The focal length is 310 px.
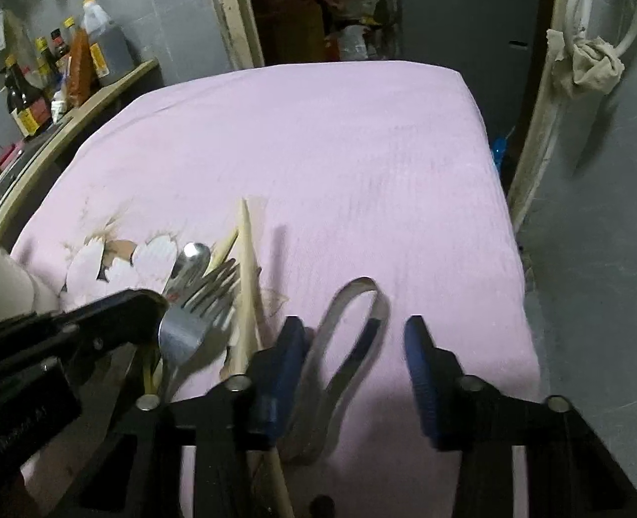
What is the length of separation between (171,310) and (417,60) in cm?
99.1

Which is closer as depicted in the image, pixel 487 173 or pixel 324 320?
pixel 324 320

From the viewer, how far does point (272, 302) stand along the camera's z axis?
141 mm

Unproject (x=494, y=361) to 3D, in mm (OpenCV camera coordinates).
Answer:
(71, 43, 107)

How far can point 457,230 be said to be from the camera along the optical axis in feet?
0.485

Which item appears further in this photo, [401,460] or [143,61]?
[143,61]

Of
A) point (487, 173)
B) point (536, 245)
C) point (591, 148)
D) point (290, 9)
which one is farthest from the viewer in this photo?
point (290, 9)

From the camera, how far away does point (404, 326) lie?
11.8 centimetres

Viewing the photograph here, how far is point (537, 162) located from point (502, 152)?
0.821ft

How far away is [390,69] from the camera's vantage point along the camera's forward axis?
0.266 metres

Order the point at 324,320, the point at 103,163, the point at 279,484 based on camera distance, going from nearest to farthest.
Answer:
the point at 279,484 < the point at 324,320 < the point at 103,163

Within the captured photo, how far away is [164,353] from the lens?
0.121 meters

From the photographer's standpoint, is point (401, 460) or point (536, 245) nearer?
point (401, 460)

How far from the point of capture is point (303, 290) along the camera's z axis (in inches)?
5.60

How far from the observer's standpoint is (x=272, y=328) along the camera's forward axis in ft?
0.438

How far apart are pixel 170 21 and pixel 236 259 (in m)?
0.689

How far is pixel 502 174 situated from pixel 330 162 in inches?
34.68

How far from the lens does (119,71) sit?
0.507 metres

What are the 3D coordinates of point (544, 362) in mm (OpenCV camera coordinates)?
(647, 315, 677)

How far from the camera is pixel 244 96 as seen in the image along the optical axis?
26.7 centimetres

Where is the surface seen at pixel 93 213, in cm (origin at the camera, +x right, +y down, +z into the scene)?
(-19.5, -3.6, 20.9)

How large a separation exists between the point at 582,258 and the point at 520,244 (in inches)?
12.68

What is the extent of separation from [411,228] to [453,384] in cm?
9.2
